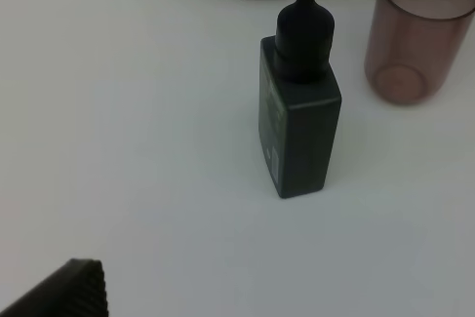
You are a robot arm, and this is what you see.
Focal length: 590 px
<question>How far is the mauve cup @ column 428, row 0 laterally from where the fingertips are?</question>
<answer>Right 100mm.</answer>
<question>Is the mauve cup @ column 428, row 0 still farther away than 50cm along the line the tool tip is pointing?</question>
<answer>No.</answer>
